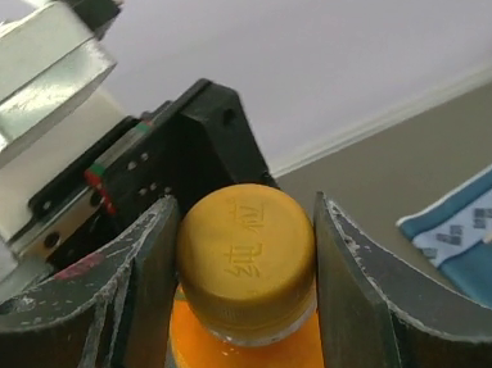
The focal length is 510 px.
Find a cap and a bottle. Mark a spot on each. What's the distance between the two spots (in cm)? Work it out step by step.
Cap: pixel (247, 245), depth ≈ 13.6 cm
Bottle: pixel (247, 348), depth ≈ 14.8 cm
Offset in the image plane ≈ 3.3 cm
Depth offset = 14.8 − 13.6 = 1.2 cm
Total distance = √(offset in the image plane² + depth offset²) = √(3.3² + 1.2²) = 3.5 cm
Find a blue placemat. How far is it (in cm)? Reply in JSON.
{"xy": [488, 273], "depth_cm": 58.9}
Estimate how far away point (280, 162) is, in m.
0.851
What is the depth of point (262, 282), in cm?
12.6
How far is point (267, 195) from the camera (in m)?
0.147
